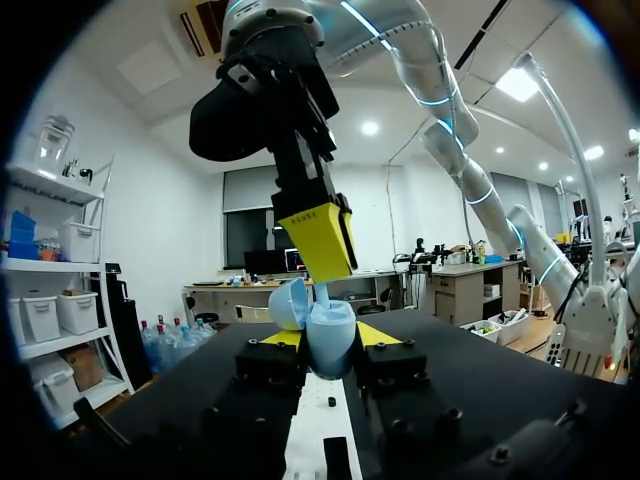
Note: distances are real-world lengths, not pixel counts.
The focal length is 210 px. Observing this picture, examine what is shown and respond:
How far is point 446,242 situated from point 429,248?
34.0 centimetres

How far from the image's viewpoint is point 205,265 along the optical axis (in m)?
2.811

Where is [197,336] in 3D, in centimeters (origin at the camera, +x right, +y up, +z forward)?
(-106.3, -74.2, 132.9)

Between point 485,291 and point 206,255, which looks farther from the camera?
point 206,255

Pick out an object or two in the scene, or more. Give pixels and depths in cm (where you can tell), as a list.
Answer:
- pale blue earbud (323, 293)
- case (329, 346): 9.2 cm

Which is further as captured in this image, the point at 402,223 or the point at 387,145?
the point at 402,223

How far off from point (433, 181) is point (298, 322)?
3589mm

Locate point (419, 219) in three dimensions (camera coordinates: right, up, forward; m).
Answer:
(1.370, 0.377, 3.009)

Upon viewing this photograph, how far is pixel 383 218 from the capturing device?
10.093ft

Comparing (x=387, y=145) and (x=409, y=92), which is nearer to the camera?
(x=409, y=92)

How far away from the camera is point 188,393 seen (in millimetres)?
220

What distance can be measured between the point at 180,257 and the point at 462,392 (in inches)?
113.06

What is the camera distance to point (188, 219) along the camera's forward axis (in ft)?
7.870

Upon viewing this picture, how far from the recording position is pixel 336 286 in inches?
111.73

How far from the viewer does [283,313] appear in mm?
99

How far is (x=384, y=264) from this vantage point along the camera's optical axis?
2973 millimetres

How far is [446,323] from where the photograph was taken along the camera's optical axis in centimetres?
49.2

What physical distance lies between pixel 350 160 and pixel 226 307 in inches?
113.93
